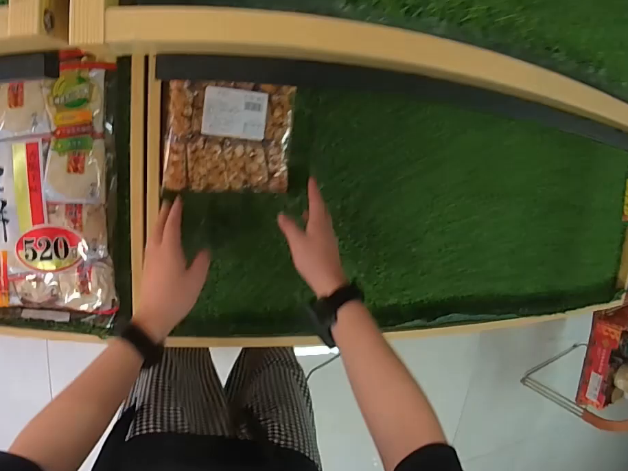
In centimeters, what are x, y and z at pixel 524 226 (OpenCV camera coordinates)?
(44.1, -1.4, 78.9)

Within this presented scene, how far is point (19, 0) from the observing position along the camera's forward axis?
4.93 inches

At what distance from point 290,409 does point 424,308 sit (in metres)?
0.30

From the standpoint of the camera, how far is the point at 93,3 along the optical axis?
13.9 centimetres

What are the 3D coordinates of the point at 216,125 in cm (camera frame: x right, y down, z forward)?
(-12.0, -13.9, 51.0)

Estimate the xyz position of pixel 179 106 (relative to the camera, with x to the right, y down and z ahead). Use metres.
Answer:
(-0.164, -0.164, 0.494)

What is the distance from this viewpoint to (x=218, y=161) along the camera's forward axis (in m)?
0.53

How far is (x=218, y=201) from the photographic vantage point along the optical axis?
599 mm

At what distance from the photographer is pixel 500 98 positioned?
698mm

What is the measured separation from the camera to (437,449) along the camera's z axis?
0.34 m

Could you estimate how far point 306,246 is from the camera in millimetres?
503

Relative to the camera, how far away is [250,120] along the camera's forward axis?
520 millimetres

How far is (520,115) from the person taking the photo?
0.72 metres
